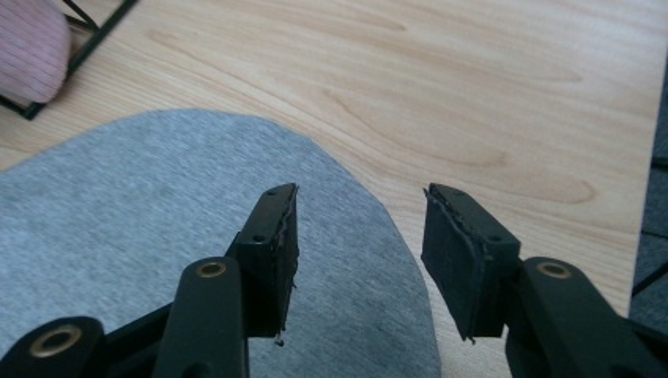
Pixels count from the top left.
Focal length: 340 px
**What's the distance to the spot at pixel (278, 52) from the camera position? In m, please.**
0.195

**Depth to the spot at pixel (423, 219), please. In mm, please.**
161

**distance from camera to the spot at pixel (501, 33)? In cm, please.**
19.5

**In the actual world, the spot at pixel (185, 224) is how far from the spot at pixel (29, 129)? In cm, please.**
11.0

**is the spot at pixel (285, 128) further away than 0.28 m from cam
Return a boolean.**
False

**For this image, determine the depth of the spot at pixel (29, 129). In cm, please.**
18.4

